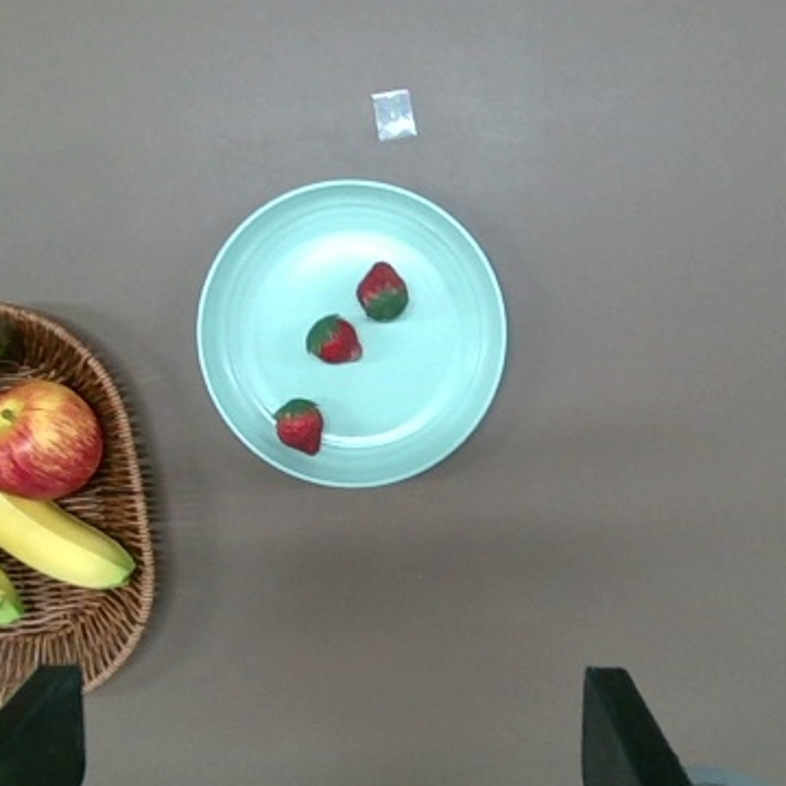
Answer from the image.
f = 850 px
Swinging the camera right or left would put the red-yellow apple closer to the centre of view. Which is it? left
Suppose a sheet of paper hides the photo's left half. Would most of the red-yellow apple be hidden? yes
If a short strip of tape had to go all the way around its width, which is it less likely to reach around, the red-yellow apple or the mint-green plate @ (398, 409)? the mint-green plate
